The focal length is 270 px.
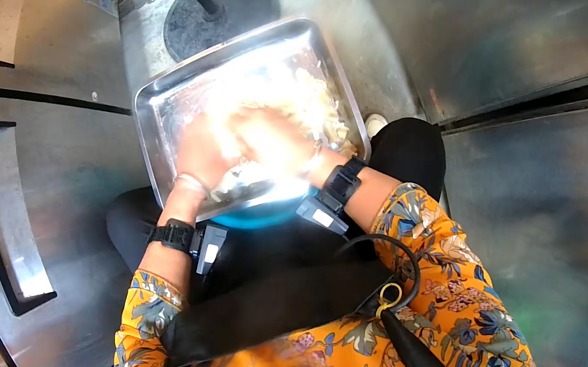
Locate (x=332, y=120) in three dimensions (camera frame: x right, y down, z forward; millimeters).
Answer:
(67, -109, 454)

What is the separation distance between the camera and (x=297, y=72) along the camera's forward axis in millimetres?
445

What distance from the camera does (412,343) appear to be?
0.154 meters

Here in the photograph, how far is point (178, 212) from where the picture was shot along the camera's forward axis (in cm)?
31.3

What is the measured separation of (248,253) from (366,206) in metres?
0.189

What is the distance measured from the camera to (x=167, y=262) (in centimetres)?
28.5

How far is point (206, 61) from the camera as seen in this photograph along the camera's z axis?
469 millimetres

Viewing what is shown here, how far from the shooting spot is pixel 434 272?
8.72 inches

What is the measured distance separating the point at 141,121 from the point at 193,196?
0.831ft

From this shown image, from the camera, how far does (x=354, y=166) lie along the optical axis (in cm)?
32.3

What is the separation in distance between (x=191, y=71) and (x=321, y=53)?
10.06 inches

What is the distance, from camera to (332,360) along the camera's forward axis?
0.582 ft

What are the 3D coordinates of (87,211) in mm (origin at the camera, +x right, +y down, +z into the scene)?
(-422, 55, 429)

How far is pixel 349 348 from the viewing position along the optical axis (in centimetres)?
17.9

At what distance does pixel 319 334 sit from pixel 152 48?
1.062 metres

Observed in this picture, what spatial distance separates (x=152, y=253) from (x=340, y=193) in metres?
0.242

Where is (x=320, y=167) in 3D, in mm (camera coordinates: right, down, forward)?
(32, -20, 325)
